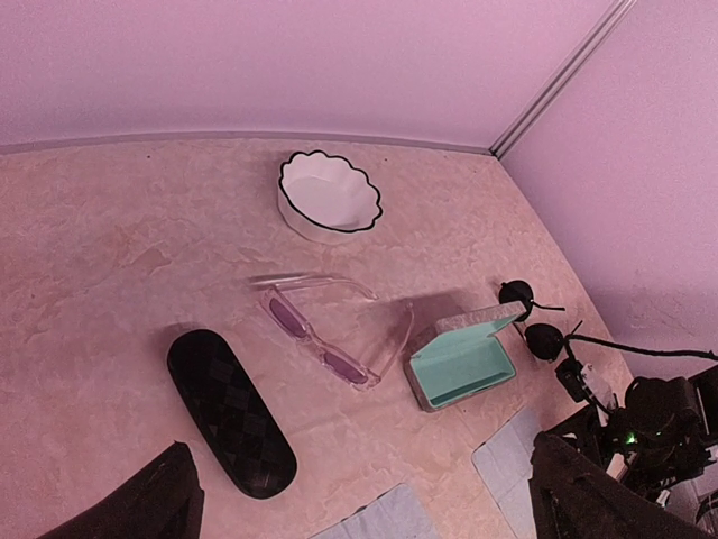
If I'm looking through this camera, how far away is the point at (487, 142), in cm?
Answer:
It's 91.1 centimeters away.
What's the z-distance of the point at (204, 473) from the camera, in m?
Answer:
The point at (204, 473) sits about 0.292 meters away.
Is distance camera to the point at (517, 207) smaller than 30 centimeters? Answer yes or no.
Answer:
no
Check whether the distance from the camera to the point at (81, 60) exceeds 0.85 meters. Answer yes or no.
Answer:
no
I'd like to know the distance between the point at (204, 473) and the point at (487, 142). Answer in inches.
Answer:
Just about 35.7 inches.
